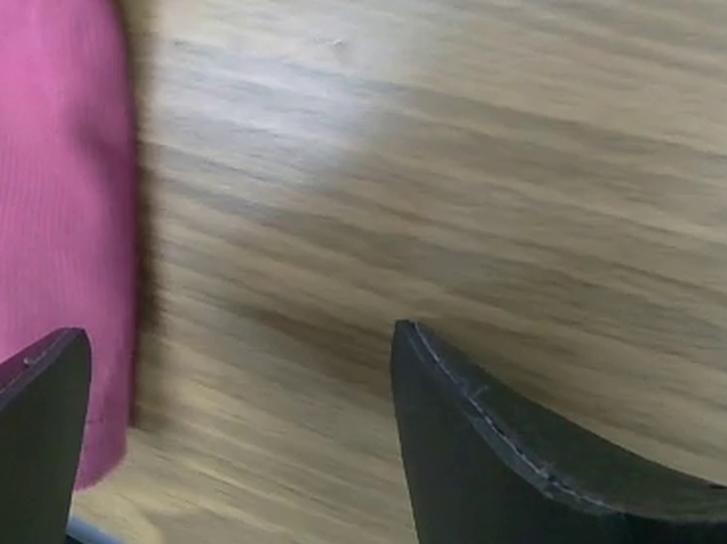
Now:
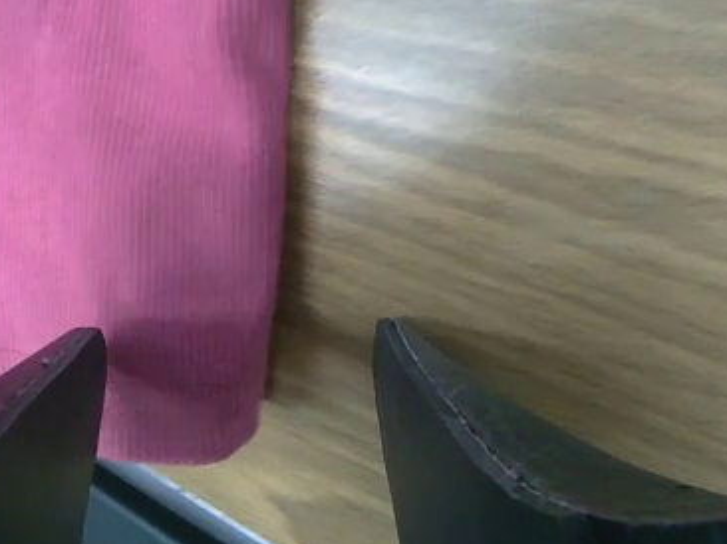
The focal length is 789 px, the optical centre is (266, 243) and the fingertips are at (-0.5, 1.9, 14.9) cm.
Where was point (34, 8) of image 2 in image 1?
out of view
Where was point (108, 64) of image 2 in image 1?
out of view
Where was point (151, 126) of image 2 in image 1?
[13, 195]
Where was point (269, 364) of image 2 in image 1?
[131, 396]
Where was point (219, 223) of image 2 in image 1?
[78, 278]
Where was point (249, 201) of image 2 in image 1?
[103, 258]
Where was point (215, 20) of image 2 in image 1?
[64, 105]
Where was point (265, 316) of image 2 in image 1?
[123, 356]
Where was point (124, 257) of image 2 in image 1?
out of view
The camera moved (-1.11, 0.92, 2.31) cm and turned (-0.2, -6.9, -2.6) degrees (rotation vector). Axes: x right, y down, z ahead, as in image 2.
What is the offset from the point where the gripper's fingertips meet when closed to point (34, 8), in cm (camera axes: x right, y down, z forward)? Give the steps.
Match in image 1: out of view, so can't triangulate
Depth by eye ~ 15.6 cm
Right of the camera = (x - centre x) * depth / focal length = (34 - 266) * 15.6 / 789 = -4.6 cm
Down from the camera = (y - centre y) * depth / focal length = (8 - 243) * 15.6 / 789 = -4.6 cm
Offset = (right, down, depth) - fingertips = (-4.6, -4.6, 15.6) - (-0.5, 1.9, 14.9) = (-4.1, -6.5, 0.7) cm
Is that point where the fingertips would close? no
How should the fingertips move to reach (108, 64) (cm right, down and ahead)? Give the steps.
Match in image 1: out of view, so can't triangulate
Depth by eye ~ 15.0 cm
Right of the camera = (x - centre x) * depth / focal length = (108 - 266) * 15.0 / 789 = -3.0 cm
Down from the camera = (y - centre y) * depth / focal length = (64 - 243) * 15.0 / 789 = -3.4 cm
Offset = (right, down, depth) - fingertips = (-3.0, -3.4, 15.0) - (-0.5, 1.9, 14.9) = (-2.5, -5.3, 0.1) cm
Is that point where the fingertips would close? no
